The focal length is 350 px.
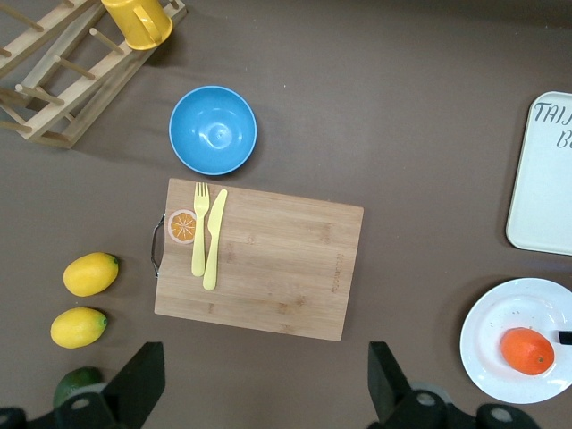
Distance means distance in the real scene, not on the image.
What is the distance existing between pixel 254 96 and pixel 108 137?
0.256 m

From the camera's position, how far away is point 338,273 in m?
0.594

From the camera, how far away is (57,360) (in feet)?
2.033

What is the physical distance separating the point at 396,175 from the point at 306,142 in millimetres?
164

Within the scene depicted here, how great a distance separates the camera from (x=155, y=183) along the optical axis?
59.0cm

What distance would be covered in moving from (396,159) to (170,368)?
1.786 ft

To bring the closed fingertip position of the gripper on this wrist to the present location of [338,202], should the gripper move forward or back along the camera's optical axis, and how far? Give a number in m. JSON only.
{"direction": "forward", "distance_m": 0.431}

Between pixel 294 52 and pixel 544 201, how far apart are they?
0.498 meters

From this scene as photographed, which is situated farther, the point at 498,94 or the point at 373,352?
the point at 498,94

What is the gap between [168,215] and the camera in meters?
0.584

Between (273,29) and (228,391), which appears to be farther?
(228,391)

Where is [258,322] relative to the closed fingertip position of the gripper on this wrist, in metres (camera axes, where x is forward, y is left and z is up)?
(0.440, 0.042, -0.119)

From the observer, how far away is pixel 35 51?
569 mm

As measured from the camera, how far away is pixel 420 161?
23.18 inches

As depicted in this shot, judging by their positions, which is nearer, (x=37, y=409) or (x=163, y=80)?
(x=163, y=80)

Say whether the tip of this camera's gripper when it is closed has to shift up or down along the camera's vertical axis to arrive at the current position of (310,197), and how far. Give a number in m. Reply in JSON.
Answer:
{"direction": "up", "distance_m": 0.098}

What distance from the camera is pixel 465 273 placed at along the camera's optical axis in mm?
608

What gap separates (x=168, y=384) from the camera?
0.624m

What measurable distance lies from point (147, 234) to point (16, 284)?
253mm

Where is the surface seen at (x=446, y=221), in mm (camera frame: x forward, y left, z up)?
(599, -273, -5)

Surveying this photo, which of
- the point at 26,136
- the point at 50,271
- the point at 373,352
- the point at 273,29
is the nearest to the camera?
the point at 373,352

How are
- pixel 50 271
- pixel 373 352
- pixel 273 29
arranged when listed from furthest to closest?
pixel 50 271 > pixel 273 29 > pixel 373 352

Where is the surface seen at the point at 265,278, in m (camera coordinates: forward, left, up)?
(0.595, 0.039, -0.103)

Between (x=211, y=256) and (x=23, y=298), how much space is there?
1.144 feet

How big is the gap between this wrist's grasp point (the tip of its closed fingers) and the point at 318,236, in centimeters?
42.9

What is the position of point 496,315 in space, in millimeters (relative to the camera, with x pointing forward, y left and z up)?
(612, -370, -173)

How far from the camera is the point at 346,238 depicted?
0.587 m
